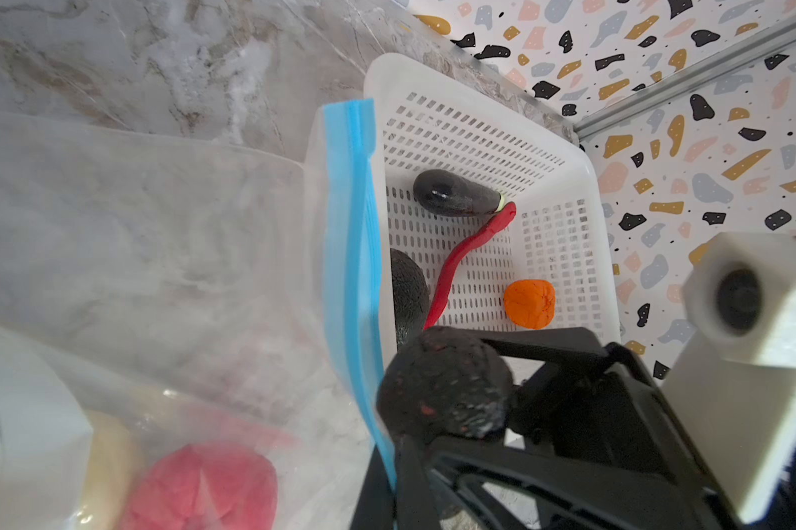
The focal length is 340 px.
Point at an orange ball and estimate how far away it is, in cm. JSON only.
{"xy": [529, 303], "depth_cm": 40.9}
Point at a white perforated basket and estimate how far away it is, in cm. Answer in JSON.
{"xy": [463, 125], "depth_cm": 30.9}
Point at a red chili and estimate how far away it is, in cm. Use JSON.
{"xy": [446, 282], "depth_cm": 35.7}
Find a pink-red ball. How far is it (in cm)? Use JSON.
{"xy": [200, 499], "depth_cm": 20.7}
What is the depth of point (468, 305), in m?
0.407
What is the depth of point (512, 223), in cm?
48.2
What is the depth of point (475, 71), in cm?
49.5
